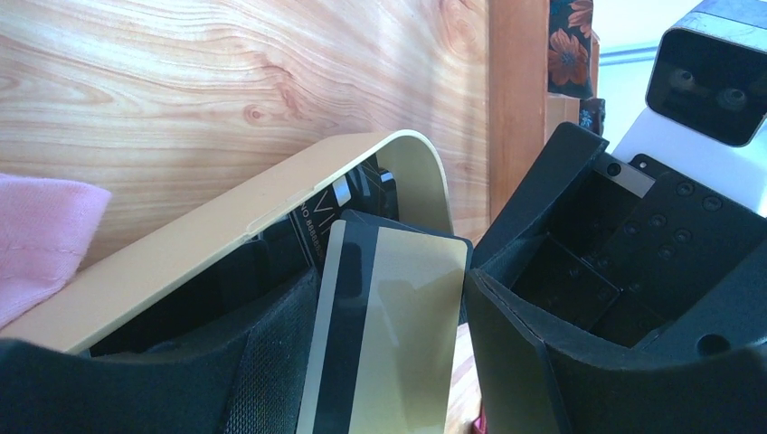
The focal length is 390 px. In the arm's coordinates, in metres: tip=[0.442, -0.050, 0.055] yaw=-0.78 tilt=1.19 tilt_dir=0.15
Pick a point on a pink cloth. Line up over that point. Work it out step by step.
Pink cloth: at (52, 208)
Where the gripper would land: (388, 269)
Offset right in the image ≈ -0.093 m
Offset up in the image ≈ 0.022 m
Image right, in the arm's axes = (cos(yaw), sin(yaw)) = (cos(-0.78), sin(-0.78)) = (0.711, -0.703)
Image up, in the arm's axes = (-sin(yaw), cos(yaw)) = (0.703, 0.711)
Move = offset right * image right + offset up * image up = -0.093 * (0.711, -0.703) + 0.022 * (0.703, 0.711) = (-0.051, 0.081) m
Target = tip + move = (0.442, -0.050) + (-0.051, 0.081) = (0.391, 0.031) m
Distance to move = sqrt((-0.051)^2 + 0.081^2) = 0.096 m
Lined up before the move (within 0.02 m)? 0.096 >= 0.02, so no
